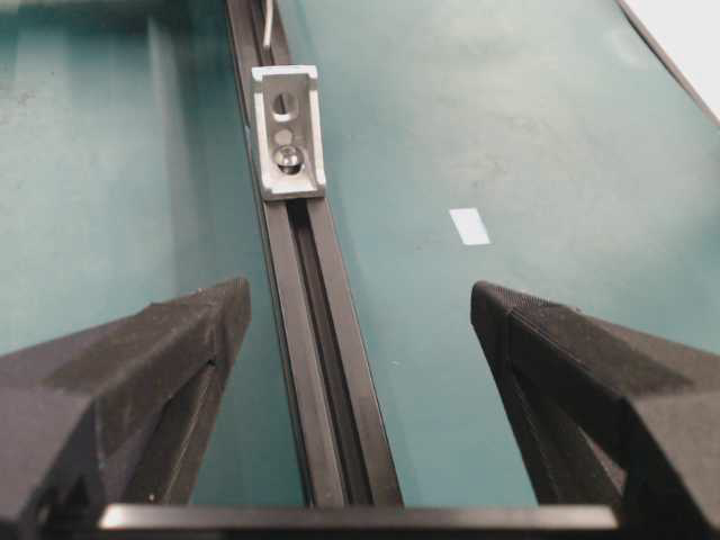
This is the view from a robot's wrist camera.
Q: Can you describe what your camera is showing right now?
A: A dark slotted rail runs up the middle of a blue-green surface, with a silver angle bracket sitting on it toward the top. A small pale rectangular patch lies on the surface to the right of the rail. My two dark gripper fingers reach in from the lower left and lower right, with nothing held between them.
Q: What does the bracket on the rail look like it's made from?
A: Silvery metal, probably aluminium.
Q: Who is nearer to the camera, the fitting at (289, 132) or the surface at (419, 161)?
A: The closer one is the fitting at (289, 132).
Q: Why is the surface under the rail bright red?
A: It isn't red; it's blue-green.
